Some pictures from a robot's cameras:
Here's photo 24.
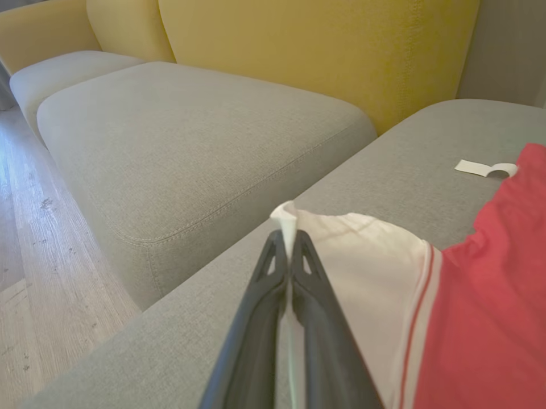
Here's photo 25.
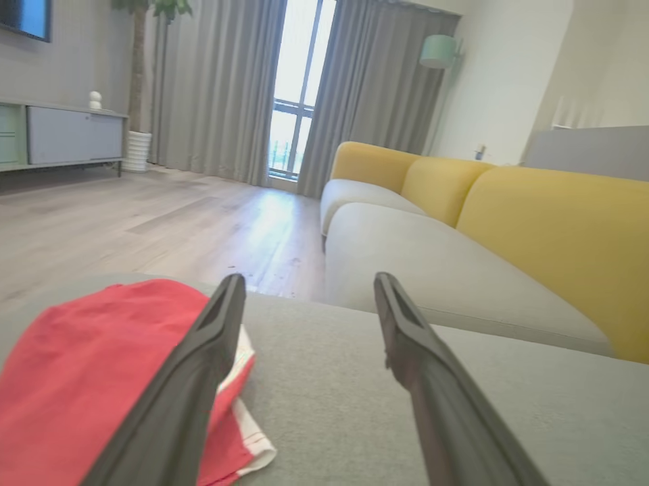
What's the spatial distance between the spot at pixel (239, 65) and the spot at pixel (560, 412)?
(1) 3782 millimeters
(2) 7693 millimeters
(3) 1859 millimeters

1

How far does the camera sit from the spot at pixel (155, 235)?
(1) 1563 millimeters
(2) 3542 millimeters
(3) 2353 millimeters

1

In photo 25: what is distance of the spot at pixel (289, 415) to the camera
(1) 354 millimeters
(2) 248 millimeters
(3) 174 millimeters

2

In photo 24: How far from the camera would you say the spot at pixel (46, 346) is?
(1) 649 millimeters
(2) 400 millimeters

1

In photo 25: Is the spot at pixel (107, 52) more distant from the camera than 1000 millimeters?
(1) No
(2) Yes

2

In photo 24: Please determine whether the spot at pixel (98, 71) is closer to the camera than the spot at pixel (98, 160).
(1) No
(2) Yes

1

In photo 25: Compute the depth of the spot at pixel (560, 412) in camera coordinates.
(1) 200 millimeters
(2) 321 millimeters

2

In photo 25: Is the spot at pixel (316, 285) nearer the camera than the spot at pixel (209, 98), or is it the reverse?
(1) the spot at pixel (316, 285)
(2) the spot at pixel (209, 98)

1

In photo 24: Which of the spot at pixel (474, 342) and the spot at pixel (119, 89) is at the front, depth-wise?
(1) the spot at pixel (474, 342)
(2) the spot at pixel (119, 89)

1

